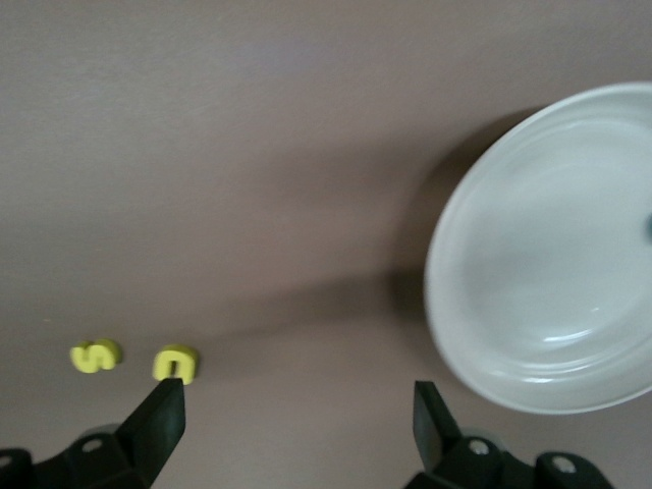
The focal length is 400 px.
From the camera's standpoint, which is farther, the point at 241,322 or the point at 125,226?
the point at 241,322

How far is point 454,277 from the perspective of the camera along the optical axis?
0.239 meters

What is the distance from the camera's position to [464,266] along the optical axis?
0.239 m

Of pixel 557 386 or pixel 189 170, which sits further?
pixel 557 386

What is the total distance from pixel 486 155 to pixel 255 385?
20.3cm

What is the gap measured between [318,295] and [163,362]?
0.107m

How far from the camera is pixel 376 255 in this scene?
241 mm

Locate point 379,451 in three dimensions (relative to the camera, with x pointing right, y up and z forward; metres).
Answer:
(0.037, -0.151, 0.288)

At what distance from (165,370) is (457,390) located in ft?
0.647

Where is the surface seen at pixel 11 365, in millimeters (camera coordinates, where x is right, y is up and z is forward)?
(-205, -77, 253)

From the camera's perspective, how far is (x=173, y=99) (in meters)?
0.210

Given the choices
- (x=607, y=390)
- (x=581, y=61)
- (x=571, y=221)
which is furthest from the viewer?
(x=607, y=390)

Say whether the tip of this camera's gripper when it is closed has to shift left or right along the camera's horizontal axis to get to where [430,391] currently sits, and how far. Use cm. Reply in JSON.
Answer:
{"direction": "right", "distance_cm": 4.6}

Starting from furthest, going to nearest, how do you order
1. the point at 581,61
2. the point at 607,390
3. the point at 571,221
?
the point at 607,390, the point at 571,221, the point at 581,61

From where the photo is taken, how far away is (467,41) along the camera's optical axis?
0.208m

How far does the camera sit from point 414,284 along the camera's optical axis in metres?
0.248

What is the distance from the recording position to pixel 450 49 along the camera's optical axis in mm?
208

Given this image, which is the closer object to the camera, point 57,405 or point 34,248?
point 34,248

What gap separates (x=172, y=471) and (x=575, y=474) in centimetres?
28.2

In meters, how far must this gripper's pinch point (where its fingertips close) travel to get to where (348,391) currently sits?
0.117

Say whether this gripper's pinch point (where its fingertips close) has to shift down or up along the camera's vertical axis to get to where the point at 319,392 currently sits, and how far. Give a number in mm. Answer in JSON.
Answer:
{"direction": "down", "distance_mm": 41}

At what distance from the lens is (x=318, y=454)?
287mm

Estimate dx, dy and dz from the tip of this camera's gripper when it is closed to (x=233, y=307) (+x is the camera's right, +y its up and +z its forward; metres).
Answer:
(-0.049, 0.021, 0.084)

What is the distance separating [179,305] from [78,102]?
126 mm

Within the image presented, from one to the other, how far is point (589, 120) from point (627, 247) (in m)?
0.087

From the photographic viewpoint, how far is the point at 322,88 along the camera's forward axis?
0.694ft

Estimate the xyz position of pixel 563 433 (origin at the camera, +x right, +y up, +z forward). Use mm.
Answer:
(175, -140, 291)
